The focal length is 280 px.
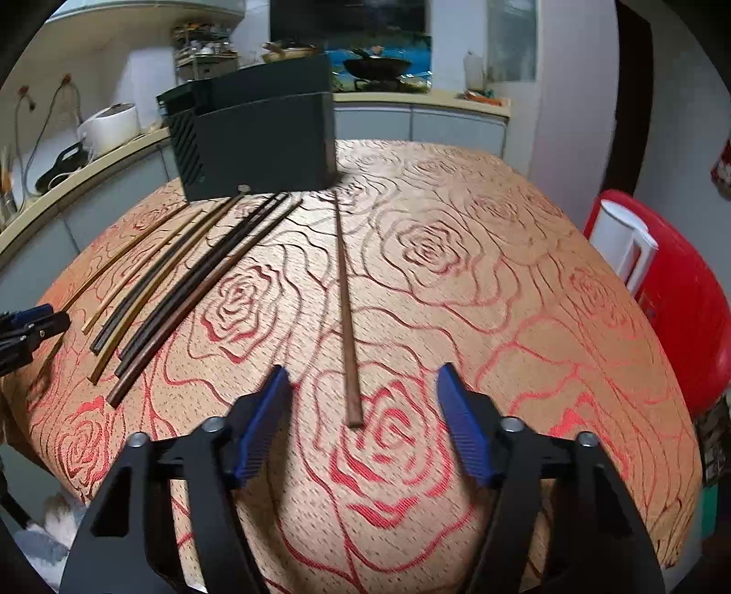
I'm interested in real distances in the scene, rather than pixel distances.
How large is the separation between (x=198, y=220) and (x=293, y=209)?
0.374ft

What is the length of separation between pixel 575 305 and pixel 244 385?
0.215 metres

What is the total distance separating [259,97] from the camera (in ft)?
0.834

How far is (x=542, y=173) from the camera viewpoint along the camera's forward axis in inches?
28.13

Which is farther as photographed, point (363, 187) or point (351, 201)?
point (363, 187)

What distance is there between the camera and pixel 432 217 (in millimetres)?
247

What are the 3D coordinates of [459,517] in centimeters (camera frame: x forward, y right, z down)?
(7.7, 3.6, 8.1)

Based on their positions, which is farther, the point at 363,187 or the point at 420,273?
the point at 363,187

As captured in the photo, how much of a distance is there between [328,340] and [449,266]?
0.102 metres

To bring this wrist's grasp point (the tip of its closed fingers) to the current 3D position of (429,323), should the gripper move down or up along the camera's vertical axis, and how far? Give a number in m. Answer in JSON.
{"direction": "up", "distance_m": 0.024}

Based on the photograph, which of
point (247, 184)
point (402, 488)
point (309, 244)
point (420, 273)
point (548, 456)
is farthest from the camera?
point (247, 184)

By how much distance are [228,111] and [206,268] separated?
19.0 centimetres

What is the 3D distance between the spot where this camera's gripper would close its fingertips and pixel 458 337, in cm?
5.3

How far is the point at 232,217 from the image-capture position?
0.259m

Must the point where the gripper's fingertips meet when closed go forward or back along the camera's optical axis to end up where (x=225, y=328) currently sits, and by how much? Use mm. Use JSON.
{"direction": "forward", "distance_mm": 20}

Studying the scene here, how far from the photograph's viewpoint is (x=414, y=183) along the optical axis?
0.313 meters

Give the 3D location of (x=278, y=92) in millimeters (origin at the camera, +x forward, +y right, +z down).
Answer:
(251, -99, -242)

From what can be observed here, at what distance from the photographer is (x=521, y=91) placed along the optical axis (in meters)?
0.659

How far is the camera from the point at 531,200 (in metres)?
0.298

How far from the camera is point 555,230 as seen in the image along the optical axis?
0.242 m

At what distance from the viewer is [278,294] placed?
17.0 cm

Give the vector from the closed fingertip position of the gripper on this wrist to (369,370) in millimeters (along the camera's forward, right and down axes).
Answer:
(1, 2, -3)

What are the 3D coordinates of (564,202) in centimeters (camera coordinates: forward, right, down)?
(75.2, 69.6, -33.9)

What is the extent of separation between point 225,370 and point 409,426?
94 millimetres

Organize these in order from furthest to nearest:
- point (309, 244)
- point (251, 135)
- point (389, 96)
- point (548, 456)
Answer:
point (389, 96)
point (251, 135)
point (309, 244)
point (548, 456)

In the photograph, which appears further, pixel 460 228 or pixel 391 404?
pixel 460 228
